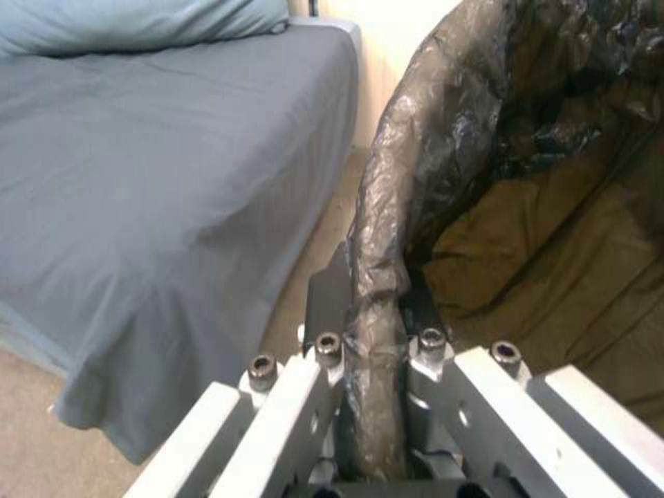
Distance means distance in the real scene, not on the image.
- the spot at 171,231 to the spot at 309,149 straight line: 28 centimetres.
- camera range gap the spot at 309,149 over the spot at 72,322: 28 centimetres.
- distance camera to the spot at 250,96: 52 centimetres.
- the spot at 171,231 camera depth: 32 centimetres.
